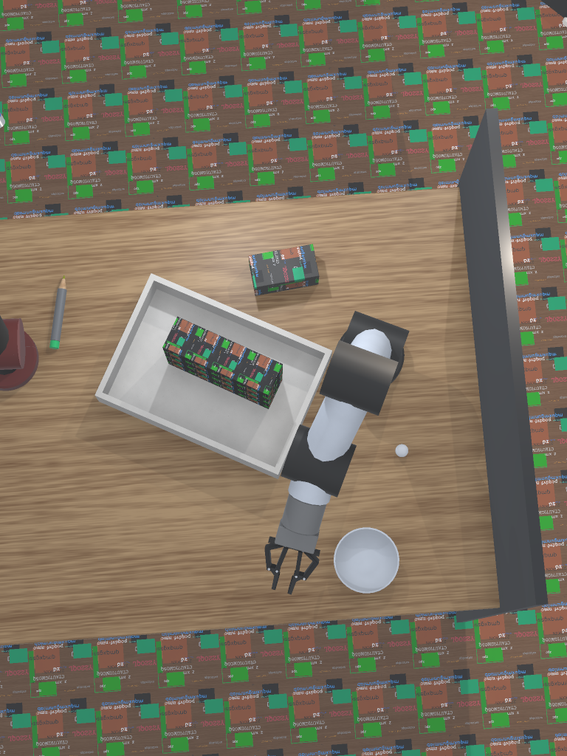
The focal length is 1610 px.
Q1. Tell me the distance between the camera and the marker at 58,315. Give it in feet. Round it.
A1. 10 ft.

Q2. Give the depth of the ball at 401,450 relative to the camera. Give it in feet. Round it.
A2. 10 ft.

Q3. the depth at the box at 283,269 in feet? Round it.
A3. 10 ft.

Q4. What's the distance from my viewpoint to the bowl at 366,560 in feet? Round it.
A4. 10 ft.

